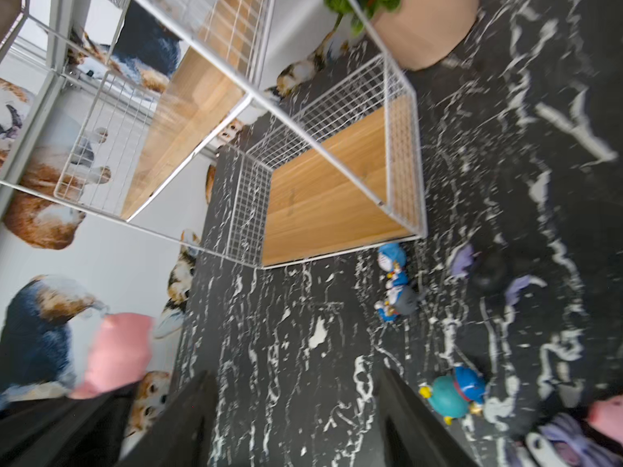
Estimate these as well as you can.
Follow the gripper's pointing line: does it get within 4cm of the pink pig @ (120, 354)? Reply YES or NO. NO
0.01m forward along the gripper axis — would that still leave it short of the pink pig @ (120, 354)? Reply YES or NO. YES
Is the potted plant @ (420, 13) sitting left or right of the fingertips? right
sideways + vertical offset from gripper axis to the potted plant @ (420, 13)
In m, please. 0.130m to the right, then 0.149m up
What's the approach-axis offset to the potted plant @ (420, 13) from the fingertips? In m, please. ~0.296m
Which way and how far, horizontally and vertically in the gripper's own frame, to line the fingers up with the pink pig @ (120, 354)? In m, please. 0.091m to the left, then 0.028m down
